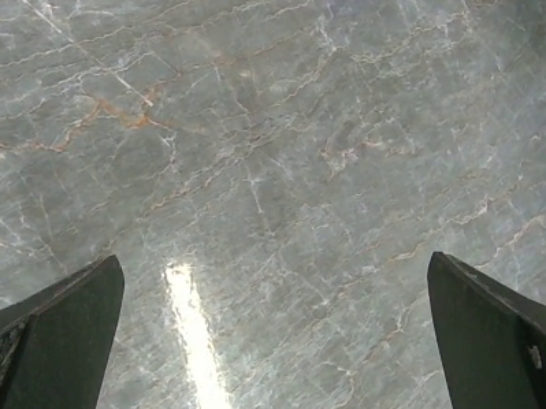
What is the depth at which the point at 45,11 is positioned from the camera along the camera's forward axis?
0.308 metres

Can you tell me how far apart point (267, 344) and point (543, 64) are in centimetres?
36.3

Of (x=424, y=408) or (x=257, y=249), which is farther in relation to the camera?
(x=424, y=408)

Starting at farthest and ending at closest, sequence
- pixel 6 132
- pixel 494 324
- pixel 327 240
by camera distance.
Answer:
pixel 327 240 → pixel 6 132 → pixel 494 324

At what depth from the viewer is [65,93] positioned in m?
0.309

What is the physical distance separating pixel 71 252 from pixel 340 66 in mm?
225

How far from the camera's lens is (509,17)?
1.553 feet

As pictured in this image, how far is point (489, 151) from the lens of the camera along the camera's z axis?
17.60 inches

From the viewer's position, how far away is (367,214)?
1.277 ft

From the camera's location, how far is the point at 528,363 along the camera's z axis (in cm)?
8.9

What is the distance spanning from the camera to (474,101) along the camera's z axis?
0.445 meters

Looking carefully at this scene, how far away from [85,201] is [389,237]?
0.213 m

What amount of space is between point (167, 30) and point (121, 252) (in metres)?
0.141

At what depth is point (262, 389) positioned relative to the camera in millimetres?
342

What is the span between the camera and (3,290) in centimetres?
28.6

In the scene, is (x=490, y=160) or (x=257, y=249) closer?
(x=257, y=249)

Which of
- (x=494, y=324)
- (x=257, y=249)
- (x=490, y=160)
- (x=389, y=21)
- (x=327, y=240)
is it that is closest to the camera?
(x=494, y=324)

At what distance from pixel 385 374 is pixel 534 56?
1.043ft

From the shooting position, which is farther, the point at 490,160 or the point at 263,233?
the point at 490,160

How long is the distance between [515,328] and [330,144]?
0.294m

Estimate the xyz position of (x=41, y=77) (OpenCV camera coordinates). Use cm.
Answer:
(-13.1, -7.2, 30.4)

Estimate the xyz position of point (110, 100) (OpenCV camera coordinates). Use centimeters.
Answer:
(-9.7, -6.2, 31.9)

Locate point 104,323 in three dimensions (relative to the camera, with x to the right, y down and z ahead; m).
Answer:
(-0.042, 0.030, 0.135)
